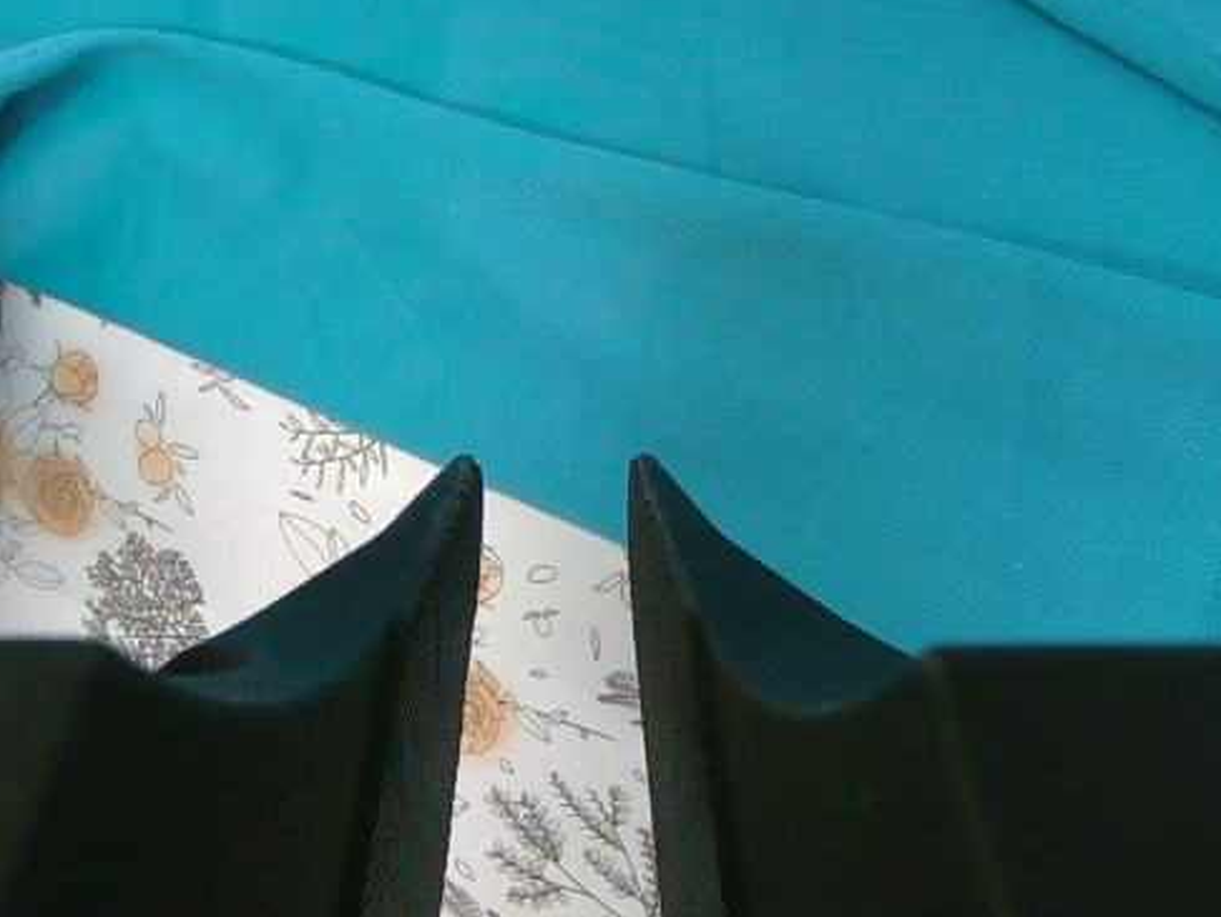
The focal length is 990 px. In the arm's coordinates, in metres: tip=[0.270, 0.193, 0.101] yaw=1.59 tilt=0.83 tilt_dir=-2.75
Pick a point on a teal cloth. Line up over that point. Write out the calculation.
Teal cloth: pixel (802, 119)
Spot straight below the gripper: (694, 394)
Error right in the picture ~ 0.022 m
Error up in the picture ~ 0.062 m
Picture right, in the arm's axes = (cos(yaw), sin(yaw)) = (cos(1.59), sin(1.59)) = (-0.019, 1.000)
Picture up, in the arm's axes = (-sin(yaw), cos(yaw)) = (-1.000, -0.019)
Move = error right * picture right + error up * picture up = 0.022 * (-0.019, 1.000) + 0.062 * (-1.000, -0.019) = (-0.062, 0.021) m
Target = tip + move = (0.270, 0.193) + (-0.062, 0.021) = (0.208, 0.214) m
Distance to move = sqrt((-0.062)**2 + 0.021**2) = 0.065 m
Lined up to begin with (within 0.02 m)? 0.065 >= 0.02, so no
